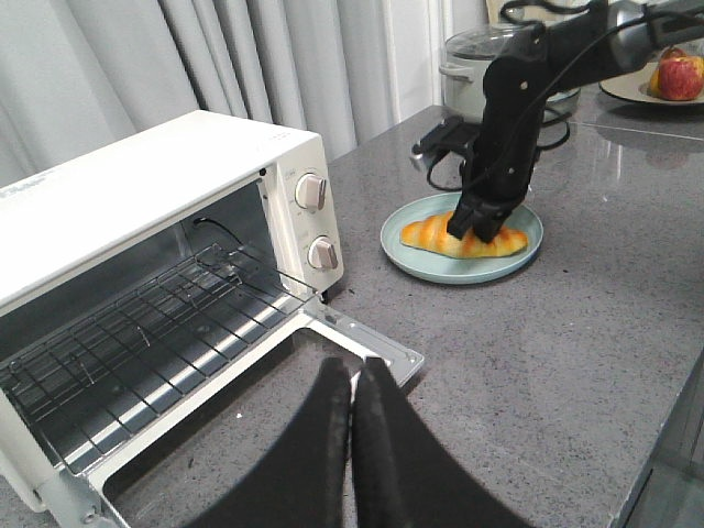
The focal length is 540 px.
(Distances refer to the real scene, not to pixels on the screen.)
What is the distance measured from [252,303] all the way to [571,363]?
12.75 inches

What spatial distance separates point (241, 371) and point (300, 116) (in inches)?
20.70

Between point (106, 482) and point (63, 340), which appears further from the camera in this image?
point (63, 340)

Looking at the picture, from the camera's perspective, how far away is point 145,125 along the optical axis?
0.73 metres

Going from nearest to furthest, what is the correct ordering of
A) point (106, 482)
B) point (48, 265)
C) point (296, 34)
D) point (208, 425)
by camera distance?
point (48, 265), point (106, 482), point (208, 425), point (296, 34)

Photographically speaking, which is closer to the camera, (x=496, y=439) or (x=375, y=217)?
(x=496, y=439)

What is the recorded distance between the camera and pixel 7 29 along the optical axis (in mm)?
575

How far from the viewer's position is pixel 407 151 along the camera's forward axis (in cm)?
96.5

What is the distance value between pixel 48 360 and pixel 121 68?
0.36 m

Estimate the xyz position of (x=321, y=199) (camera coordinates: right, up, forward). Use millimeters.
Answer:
(-30, 42, 528)

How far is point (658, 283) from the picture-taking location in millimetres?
583

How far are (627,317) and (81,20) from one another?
0.68 m

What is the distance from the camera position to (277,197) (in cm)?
51.4

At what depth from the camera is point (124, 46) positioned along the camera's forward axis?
68.5 centimetres

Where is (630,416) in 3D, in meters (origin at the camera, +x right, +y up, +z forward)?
(0.229, -0.143, 0.451)

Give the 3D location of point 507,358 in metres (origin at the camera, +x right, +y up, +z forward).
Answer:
(0.149, -0.111, 0.523)

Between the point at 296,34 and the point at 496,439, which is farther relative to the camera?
the point at 296,34

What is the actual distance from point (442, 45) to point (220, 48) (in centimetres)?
52.6

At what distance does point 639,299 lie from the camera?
566mm

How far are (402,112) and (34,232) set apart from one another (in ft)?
2.67

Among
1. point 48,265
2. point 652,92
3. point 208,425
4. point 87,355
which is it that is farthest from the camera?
point 652,92

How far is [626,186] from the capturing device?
0.76 metres

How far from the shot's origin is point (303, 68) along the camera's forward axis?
2.958 ft
